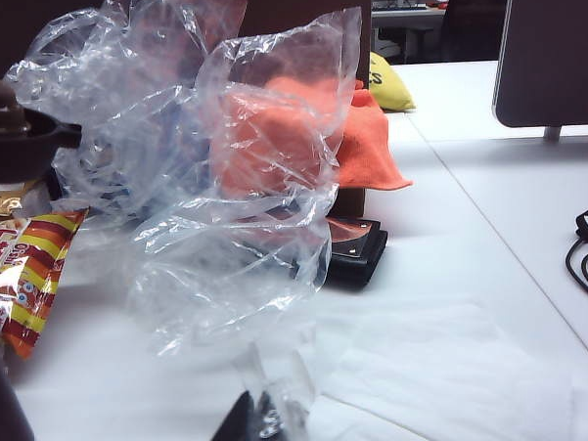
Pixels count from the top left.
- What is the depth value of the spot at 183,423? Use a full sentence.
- From the lens, the spot at 183,423 is about 279 mm away.
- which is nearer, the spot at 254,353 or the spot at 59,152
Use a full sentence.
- Comparing how far the spot at 254,353 and the spot at 59,152 are from the camera, the nearer is the spot at 254,353.
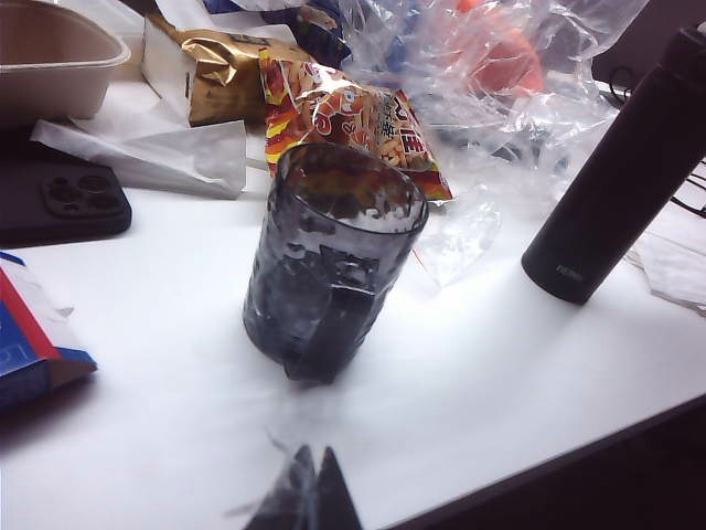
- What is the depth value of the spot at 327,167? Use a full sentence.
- From the lens, the spot at 327,167 is about 266 mm away.
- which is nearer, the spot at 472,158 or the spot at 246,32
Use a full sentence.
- Comparing how far the spot at 472,158 and the spot at 246,32 are from the camera, the nearer is the spot at 246,32.
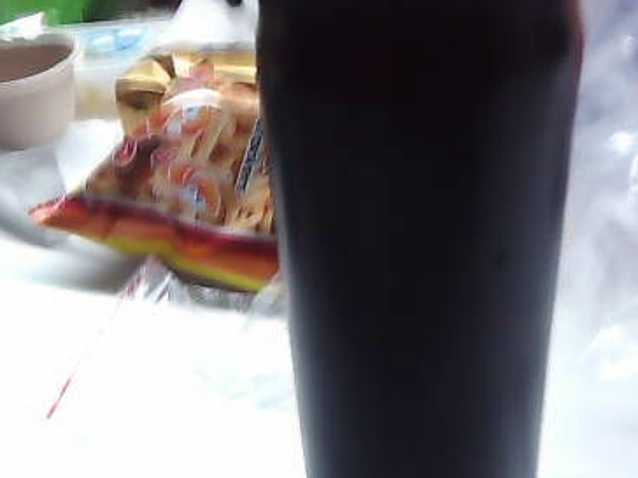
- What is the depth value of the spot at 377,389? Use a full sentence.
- From the lens, the spot at 377,389 is about 175 mm away.
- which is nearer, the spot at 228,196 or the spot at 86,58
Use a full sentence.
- Comparing how far the spot at 228,196 and the spot at 86,58 are from the camera, the nearer is the spot at 228,196.
